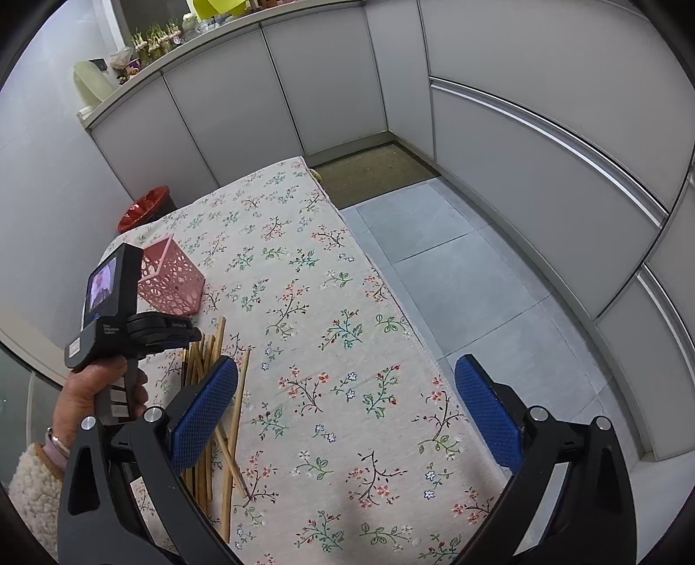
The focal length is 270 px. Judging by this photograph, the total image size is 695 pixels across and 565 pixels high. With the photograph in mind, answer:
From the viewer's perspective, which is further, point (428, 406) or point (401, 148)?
point (401, 148)

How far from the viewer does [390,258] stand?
0.739m

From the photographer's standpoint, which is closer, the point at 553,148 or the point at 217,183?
the point at 553,148

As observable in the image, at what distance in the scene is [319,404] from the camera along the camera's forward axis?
240mm

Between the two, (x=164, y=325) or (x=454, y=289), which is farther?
(x=454, y=289)

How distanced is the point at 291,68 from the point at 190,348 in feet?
3.249

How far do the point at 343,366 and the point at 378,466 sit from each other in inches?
4.11

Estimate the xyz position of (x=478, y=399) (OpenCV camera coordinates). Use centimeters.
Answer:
(4.9, 4.3, 8.5)

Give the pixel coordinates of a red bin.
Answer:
(145, 207)

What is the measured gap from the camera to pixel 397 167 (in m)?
1.005

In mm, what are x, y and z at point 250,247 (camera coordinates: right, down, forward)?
(-154, -58, 402)

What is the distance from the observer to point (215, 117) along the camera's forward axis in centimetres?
78.1

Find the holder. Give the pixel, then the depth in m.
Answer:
(171, 282), 0.301 m

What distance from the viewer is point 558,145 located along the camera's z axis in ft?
1.099

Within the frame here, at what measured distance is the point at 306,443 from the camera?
21.8 cm

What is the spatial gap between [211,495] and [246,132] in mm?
1105

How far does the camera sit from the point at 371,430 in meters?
0.214

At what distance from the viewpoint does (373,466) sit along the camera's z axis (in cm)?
19.3

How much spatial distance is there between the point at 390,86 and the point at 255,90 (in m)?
0.519
